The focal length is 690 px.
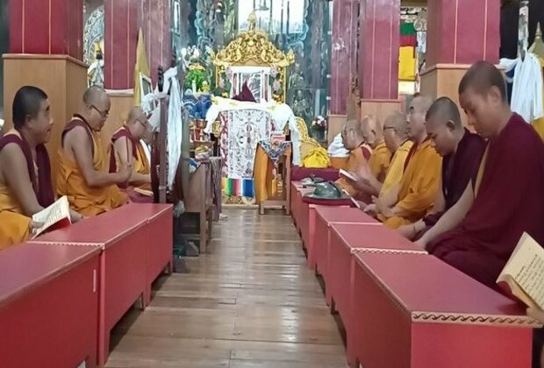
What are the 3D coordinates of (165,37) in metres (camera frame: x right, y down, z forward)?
(-1.80, -2.49, 11.66)

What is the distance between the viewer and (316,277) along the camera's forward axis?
5.03m

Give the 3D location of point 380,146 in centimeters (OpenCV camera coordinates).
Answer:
(94, -32, 600)

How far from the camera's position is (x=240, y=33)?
14.7 m

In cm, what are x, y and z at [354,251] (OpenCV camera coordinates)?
(33, 26, 272)

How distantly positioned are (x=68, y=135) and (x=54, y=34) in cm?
131

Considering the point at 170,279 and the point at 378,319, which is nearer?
the point at 378,319

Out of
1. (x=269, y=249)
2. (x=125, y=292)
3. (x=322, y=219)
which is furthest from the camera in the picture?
(x=269, y=249)

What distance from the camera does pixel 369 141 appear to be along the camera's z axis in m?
6.64

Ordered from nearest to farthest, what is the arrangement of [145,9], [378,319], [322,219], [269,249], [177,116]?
[378,319]
[322,219]
[177,116]
[269,249]
[145,9]

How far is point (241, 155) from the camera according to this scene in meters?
10.8

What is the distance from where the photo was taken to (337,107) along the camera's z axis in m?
12.6

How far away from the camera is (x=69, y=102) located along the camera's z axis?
5434 mm

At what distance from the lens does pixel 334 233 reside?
11.8 feet

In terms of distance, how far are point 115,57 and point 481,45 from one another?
18.0 feet

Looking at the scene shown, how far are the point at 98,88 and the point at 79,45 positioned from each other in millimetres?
1385

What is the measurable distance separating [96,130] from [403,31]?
10624 mm

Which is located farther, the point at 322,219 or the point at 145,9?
the point at 145,9

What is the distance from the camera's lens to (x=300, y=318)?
3.83 m

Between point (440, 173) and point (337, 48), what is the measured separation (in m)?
9.23

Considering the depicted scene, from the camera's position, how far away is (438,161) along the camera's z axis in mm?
4090

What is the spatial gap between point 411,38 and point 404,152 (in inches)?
386

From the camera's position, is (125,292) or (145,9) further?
(145,9)
